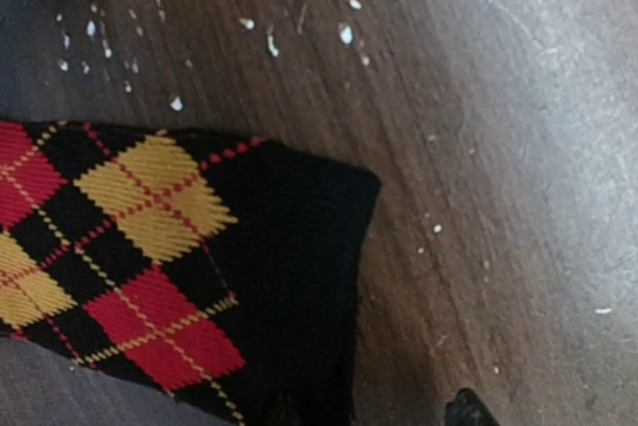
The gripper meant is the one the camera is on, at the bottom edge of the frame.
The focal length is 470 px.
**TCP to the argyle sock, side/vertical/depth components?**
About 2.0 inches to the left, 0.7 inches up and 1.2 inches forward.

